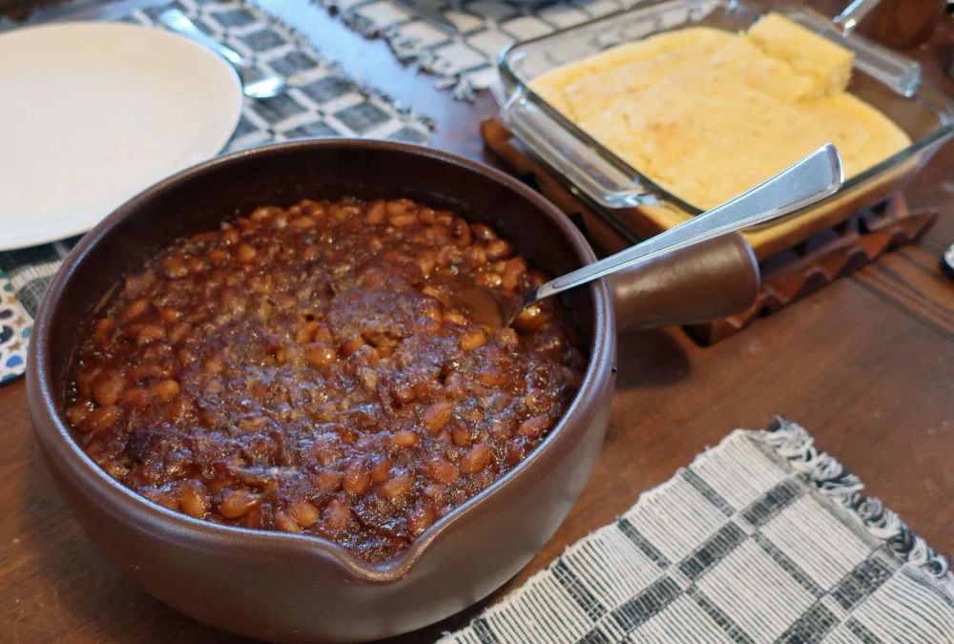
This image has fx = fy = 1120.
* **measured distance the serving spoon in beans located at (684, 235) to the bowl rim located at (279, 539) (centimetres):** 20.6
* **the wooden trivet located at (775, 268) to the golden cornbread crust located at (723, 105) straight line (centimetres):** 11.4
* **spatial distance the spot at (834, 445) to the spot at (796, 179) (centimetres):** 14.6
* **depth reading for the serving spoon in beans located at (684, 235) (centimetres):** 46.6
* **Distance (the spot at (22, 307), the spot at (370, 187)) (centimetres):** 18.8
